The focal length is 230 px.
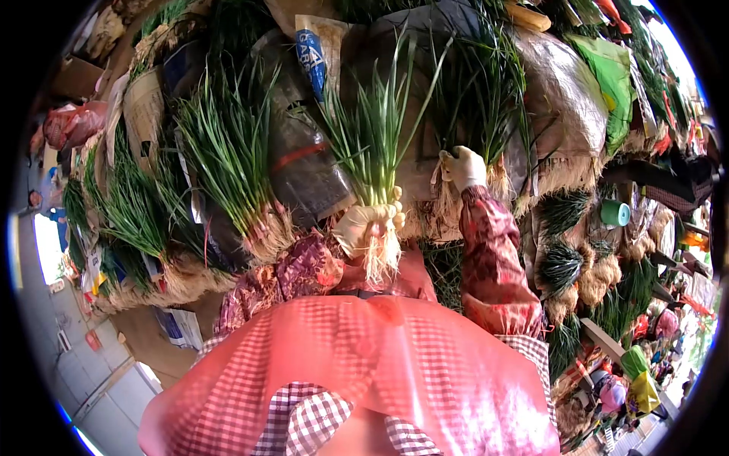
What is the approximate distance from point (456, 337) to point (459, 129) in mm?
437

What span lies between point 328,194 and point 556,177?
2.001 feet

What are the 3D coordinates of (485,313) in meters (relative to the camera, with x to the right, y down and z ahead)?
(0.155, 0.118, 0.277)

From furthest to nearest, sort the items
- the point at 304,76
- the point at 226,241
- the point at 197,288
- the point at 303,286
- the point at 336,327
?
1. the point at 197,288
2. the point at 226,241
3. the point at 304,76
4. the point at 303,286
5. the point at 336,327

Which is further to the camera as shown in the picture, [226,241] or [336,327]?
[226,241]

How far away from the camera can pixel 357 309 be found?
0.243 m

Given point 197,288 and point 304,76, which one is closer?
point 304,76

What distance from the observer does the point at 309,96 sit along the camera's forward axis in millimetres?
481

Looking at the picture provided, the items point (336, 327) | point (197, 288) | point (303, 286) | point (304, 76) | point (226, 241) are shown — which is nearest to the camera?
point (336, 327)

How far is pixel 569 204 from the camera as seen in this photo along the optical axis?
1.133m

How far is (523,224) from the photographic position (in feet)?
4.192

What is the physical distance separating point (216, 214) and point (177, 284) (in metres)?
0.429

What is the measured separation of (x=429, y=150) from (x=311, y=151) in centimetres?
26.5

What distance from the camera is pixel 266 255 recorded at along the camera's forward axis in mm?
533

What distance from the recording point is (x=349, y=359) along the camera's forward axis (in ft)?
0.593

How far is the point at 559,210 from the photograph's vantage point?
117.2 centimetres

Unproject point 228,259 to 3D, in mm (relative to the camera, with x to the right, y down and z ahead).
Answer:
(-389, 89, 539)

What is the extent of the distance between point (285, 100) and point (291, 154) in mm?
132

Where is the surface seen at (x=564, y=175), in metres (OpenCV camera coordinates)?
(0.546, -0.146, 0.483)

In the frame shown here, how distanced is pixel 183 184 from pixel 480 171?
756 mm

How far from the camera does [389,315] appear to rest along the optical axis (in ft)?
0.797

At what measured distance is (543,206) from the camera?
119.2 cm
